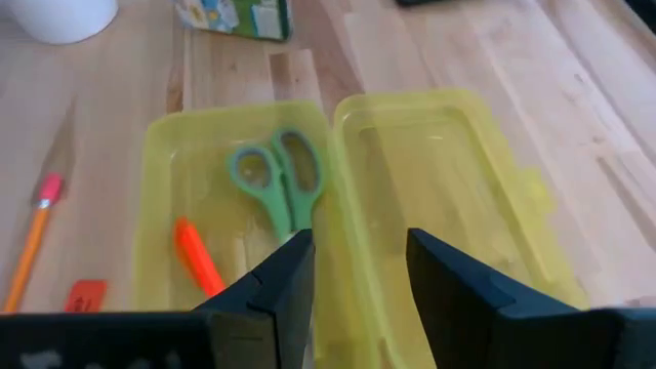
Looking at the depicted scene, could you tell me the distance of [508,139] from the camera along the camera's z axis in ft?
0.97

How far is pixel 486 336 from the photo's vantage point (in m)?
0.06

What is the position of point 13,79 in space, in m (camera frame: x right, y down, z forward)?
(-0.326, -0.108, 0.335)

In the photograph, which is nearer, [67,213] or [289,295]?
[289,295]

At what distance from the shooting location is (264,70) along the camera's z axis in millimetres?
334

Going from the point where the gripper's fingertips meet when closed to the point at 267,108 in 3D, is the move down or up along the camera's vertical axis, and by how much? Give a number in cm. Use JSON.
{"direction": "up", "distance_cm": 8.2}

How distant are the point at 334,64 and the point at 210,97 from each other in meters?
0.13

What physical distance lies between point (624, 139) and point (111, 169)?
454mm

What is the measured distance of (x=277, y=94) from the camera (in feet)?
1.05

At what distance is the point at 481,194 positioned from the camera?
27.2cm

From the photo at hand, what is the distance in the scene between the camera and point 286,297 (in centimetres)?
6.5

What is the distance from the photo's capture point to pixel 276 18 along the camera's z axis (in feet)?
1.07

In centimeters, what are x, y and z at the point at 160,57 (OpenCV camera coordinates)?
(-18.3, -13.4, 34.5)

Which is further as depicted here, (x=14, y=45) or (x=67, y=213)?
(x=14, y=45)

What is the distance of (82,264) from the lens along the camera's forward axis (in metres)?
0.25

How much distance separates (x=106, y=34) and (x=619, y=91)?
1.761 ft

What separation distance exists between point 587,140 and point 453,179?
13.3cm

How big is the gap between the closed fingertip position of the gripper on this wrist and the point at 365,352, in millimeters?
143

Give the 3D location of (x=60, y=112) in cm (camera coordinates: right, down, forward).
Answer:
(-26.3, -7.1, 31.5)

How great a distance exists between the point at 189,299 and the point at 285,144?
141 millimetres

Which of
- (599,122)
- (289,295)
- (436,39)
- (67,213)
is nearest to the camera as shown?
(289,295)

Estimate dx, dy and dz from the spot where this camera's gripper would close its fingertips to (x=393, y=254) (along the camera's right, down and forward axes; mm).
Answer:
(33, 33, 141)

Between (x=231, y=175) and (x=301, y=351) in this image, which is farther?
(x=231, y=175)

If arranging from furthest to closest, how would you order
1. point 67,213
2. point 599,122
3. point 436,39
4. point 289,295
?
point 436,39, point 599,122, point 67,213, point 289,295

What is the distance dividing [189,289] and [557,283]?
268 millimetres

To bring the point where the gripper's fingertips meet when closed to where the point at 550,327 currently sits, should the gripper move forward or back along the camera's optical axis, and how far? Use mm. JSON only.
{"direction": "back", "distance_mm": 64}

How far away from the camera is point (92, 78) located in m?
0.34
